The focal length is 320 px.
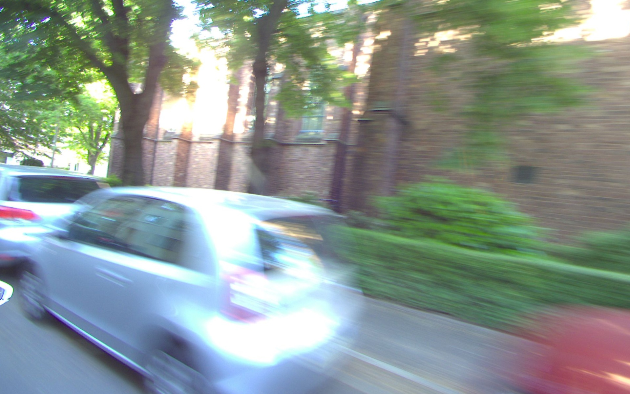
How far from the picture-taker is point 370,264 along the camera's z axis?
17.1ft

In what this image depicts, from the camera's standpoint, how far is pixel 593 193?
9.85m

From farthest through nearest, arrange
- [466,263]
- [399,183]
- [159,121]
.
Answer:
[159,121], [399,183], [466,263]

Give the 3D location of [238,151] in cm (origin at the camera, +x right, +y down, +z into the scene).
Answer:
(-584, -395, 2434)

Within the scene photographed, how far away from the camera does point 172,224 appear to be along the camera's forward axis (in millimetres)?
2559

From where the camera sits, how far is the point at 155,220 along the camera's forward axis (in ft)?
7.83

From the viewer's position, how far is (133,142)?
11.4m

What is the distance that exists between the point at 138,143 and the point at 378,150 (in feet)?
28.4

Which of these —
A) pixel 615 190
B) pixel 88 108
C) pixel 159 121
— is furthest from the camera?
pixel 159 121

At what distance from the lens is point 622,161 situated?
957cm

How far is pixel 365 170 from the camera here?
45.0ft

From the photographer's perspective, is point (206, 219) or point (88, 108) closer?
point (206, 219)

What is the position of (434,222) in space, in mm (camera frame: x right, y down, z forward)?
(2096, 284, 5739)

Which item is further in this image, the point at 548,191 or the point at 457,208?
the point at 548,191

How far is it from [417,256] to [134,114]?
1096 cm

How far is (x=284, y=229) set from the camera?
234 cm

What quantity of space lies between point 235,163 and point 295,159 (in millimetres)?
5552

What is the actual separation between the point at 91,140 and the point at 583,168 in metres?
51.4

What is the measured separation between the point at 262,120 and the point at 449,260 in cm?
574

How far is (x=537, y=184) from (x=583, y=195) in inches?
47.8

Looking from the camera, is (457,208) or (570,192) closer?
(457,208)

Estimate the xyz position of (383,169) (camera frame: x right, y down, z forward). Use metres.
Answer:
(2.52, -1.29, 12.13)

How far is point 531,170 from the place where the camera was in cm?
1070
